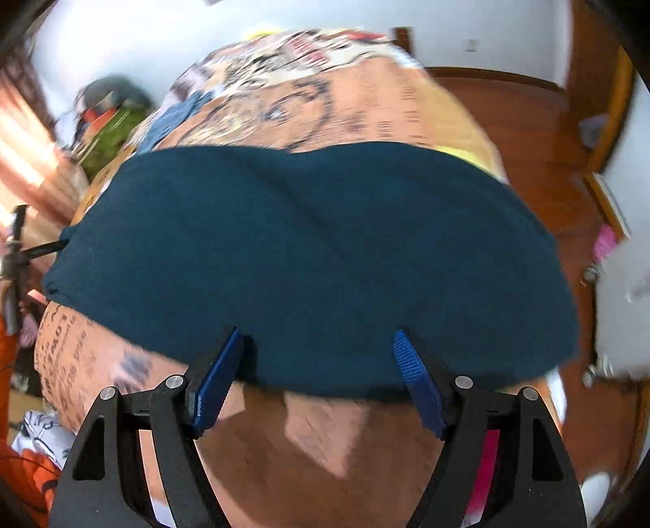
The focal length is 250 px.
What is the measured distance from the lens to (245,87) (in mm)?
344

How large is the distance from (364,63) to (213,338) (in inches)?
15.30

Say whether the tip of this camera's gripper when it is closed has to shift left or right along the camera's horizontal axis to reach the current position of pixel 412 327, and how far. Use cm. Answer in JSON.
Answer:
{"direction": "right", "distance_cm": 4.6}

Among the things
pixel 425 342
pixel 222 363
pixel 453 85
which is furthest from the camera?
pixel 453 85

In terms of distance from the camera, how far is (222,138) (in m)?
0.272

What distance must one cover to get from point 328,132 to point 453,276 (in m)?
0.183

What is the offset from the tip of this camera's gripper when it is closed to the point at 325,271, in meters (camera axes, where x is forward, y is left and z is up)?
(0.006, -0.004, 0.036)

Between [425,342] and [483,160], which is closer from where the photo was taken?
[425,342]

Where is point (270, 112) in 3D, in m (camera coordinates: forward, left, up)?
(0.272, 0.058, 0.199)

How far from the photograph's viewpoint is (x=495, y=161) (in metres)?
0.206

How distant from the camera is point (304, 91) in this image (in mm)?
267

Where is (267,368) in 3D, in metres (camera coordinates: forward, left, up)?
(0.114, 0.023, -0.048)

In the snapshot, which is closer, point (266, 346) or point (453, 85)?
point (266, 346)

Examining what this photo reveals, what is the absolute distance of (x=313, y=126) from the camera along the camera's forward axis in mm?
236

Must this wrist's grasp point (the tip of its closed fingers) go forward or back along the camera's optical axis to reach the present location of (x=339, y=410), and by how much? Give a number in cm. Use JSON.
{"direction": "back", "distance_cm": 2.1}

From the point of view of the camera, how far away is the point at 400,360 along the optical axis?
0.102 meters

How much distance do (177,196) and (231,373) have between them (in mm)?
149

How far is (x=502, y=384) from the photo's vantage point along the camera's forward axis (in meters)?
0.092

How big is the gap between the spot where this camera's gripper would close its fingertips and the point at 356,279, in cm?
3.7

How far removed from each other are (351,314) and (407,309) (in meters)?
0.029

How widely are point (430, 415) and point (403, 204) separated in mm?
118

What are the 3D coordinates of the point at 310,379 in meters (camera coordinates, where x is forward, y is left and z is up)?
(0.111, 0.003, -0.051)

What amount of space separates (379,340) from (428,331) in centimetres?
2.5

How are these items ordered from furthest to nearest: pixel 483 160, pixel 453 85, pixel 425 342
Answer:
pixel 453 85 → pixel 483 160 → pixel 425 342

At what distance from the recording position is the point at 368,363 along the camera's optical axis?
0.110 m

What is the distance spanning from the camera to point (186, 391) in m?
0.068
